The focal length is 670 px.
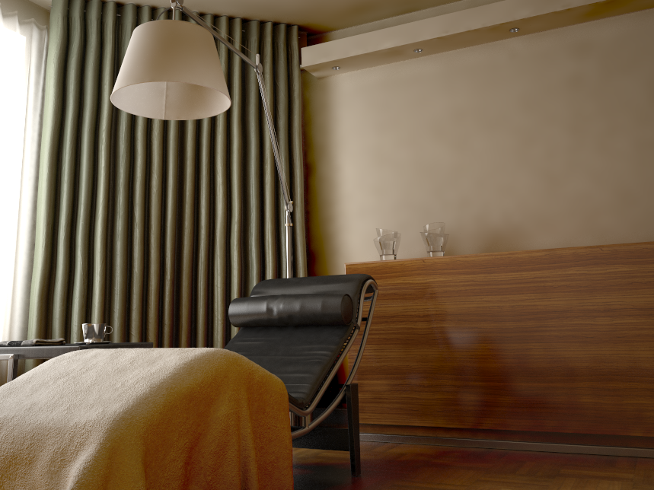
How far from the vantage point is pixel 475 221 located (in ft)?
12.5

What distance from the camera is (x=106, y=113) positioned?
3.72m

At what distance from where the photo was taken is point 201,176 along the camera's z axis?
12.9ft

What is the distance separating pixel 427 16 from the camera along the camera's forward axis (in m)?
4.06

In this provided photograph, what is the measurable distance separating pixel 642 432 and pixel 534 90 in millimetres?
1811

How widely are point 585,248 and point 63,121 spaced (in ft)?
9.30

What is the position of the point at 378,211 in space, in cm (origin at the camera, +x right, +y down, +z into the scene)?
(31, -21, 408)

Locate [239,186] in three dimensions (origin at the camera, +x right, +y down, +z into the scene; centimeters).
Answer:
(-52, -35, 396)

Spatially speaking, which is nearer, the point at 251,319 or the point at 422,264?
the point at 251,319

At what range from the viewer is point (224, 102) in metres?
2.61

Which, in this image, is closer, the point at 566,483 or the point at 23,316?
the point at 566,483

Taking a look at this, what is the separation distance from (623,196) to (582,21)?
3.25 feet

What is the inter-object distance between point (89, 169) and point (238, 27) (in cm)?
128

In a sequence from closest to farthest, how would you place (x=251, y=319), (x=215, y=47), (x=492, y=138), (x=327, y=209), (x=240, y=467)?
(x=240, y=467) < (x=215, y=47) < (x=251, y=319) < (x=492, y=138) < (x=327, y=209)

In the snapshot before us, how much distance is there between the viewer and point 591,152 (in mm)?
3579

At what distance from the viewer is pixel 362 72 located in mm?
4212

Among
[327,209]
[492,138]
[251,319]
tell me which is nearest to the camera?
[251,319]

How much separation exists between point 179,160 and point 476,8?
193 cm

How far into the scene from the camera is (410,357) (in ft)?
11.3

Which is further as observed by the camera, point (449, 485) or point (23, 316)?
point (23, 316)

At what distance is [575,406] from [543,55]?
188 centimetres

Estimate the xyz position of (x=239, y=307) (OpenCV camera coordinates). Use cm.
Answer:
(-39, 28, 303)

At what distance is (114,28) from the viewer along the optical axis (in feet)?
12.5
